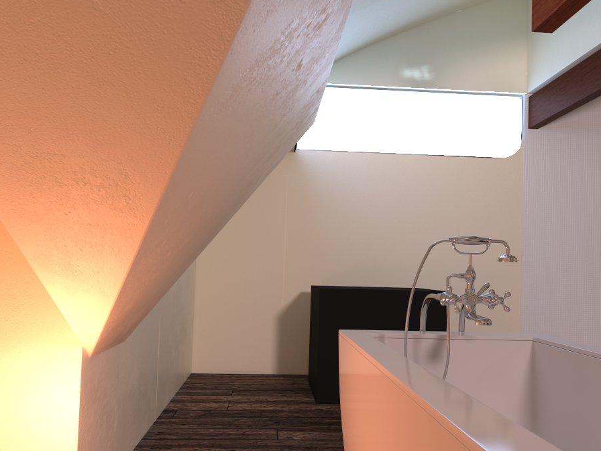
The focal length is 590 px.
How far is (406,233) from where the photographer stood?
202 inches

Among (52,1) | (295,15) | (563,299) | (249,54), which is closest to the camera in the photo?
(52,1)

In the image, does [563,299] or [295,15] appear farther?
[563,299]

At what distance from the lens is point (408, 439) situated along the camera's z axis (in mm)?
1137

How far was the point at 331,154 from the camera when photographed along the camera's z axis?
5176 millimetres

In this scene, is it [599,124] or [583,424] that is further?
[599,124]

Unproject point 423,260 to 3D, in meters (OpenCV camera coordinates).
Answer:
(0.42, 0.12, 2.03)

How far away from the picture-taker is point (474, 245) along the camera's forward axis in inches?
203

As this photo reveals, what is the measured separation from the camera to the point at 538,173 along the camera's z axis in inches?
207

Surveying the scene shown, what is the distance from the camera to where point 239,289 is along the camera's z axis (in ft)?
16.5

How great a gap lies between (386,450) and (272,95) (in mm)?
901

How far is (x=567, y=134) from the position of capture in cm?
531

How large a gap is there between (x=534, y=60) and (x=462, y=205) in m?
1.42

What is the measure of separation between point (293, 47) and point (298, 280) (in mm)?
3820

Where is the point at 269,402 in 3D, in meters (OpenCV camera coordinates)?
(-0.20, 1.18, 3.93)

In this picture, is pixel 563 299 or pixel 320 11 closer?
pixel 320 11

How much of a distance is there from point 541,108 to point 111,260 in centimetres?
448

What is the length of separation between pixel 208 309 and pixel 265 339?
1.77 feet

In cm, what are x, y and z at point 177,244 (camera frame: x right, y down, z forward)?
(-39, 6, 191)

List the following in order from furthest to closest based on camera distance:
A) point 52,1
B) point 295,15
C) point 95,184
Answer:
point 95,184 → point 295,15 → point 52,1

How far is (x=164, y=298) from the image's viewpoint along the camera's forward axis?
11.6 ft

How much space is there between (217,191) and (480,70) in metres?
4.18

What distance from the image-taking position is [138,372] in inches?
114
